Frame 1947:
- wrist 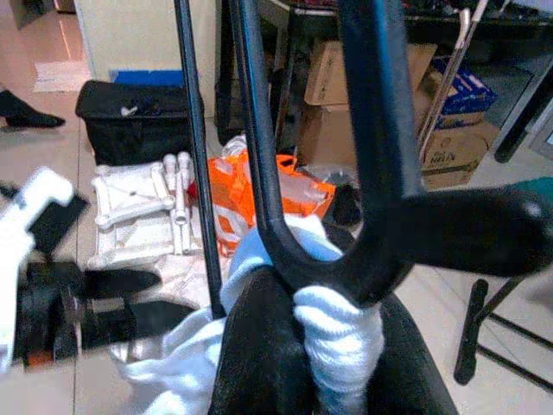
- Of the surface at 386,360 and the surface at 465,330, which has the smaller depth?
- the surface at 386,360
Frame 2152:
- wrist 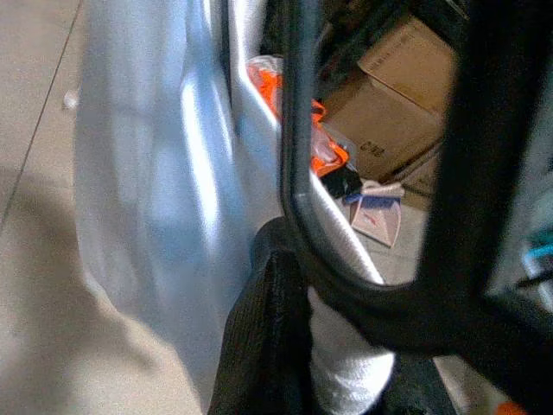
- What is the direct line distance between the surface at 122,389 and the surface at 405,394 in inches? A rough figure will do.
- approx. 32 inches
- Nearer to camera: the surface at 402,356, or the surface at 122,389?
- the surface at 402,356
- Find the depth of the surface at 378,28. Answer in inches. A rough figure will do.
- approx. 38 inches
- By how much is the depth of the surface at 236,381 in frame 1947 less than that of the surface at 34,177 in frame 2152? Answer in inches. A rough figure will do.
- 29 inches
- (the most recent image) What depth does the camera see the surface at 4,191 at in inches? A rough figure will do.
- approx. 30 inches
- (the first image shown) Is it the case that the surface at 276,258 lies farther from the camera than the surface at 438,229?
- yes
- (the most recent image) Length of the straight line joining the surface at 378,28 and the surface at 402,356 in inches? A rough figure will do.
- approx. 42 inches
